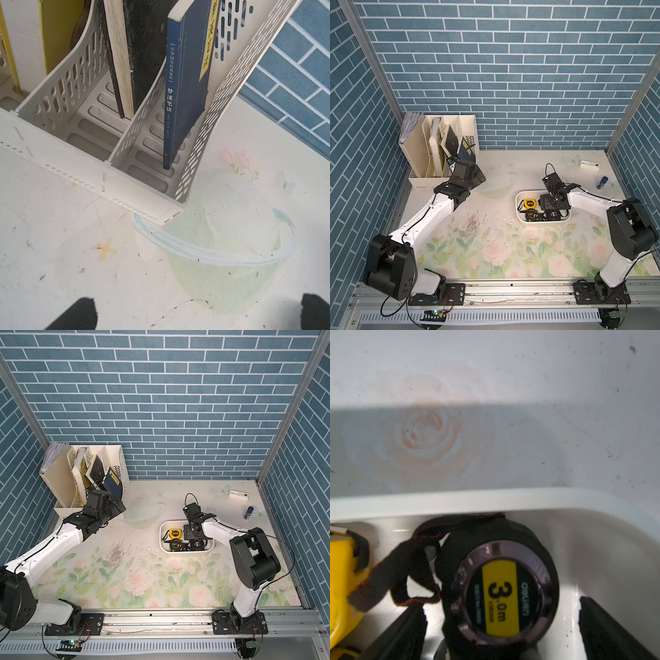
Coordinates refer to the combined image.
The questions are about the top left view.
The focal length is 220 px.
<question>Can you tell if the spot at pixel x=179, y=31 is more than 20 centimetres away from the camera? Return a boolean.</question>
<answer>false</answer>
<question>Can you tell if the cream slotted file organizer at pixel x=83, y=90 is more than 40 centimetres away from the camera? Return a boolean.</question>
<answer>false</answer>
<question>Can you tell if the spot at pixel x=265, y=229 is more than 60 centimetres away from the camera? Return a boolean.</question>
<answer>false</answer>
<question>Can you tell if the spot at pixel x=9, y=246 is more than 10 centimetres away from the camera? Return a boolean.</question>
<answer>true</answer>
